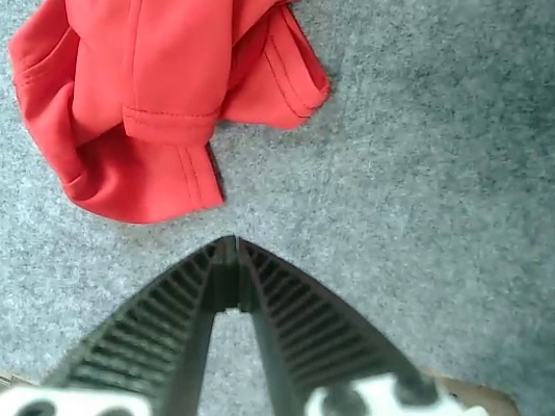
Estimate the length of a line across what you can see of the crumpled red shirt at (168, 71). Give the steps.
Actual size ≈ 15.5 cm
Opposite edges: (12, 71), (324, 71)
Size in the image = 324 - 12 = 312 px
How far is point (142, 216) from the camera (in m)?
0.265
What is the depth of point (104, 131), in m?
0.256
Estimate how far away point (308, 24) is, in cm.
25.3
